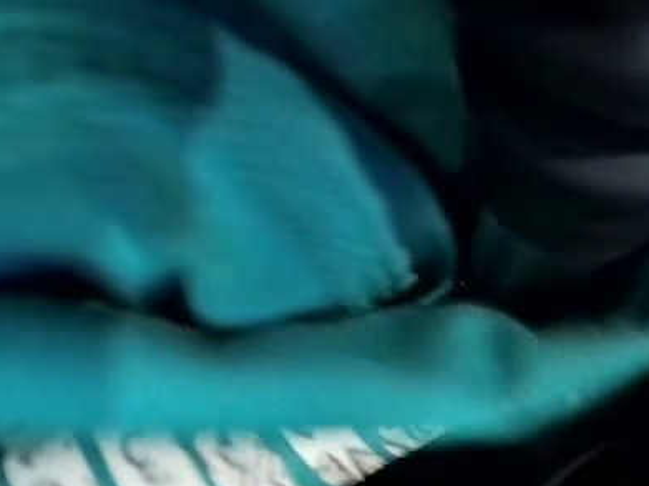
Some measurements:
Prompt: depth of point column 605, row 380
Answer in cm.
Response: 8.2 centimetres

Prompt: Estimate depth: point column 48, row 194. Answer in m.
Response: 0.095 metres

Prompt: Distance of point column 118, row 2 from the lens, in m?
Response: 0.084 metres

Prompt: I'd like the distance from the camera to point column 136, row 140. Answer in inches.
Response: 3.7 inches

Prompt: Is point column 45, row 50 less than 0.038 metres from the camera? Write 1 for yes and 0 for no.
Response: 0

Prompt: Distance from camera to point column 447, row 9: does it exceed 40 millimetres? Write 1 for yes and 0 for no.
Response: 1

